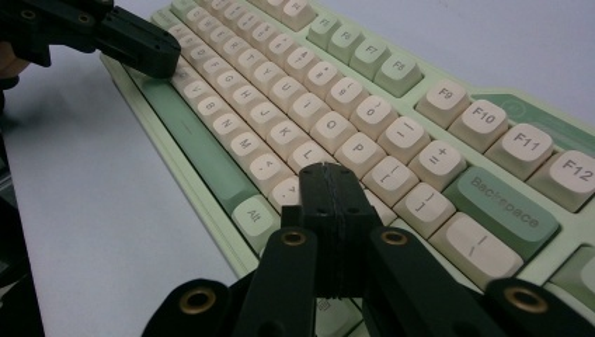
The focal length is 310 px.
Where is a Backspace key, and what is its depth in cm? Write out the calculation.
Position in the image: (507, 204)
Opposite edges: (486, 229), (516, 191)
Span in pixels = sqrt((516 - 486)^2 + (229 - 191)^2) = 48 px
Real span ≈ 1.8 cm
Distance from the camera = focal length * real span / span in pixels = 310 * 1.8 / 48 = 11.6 cm
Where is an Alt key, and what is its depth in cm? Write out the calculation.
Position in the image: (254, 214)
Opposite edges: (243, 233), (272, 208)
Span in pixels = sqrt((272 - 243)^2 + (233 - 208)^2) = 38 px
Real span ≈ 1.6 cm
Distance from the camera = focal length * real span / span in pixels = 310 * 1.6 / 38 = 13.1 cm
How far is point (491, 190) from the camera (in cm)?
11.6
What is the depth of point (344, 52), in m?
0.171
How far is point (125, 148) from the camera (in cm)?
20.9
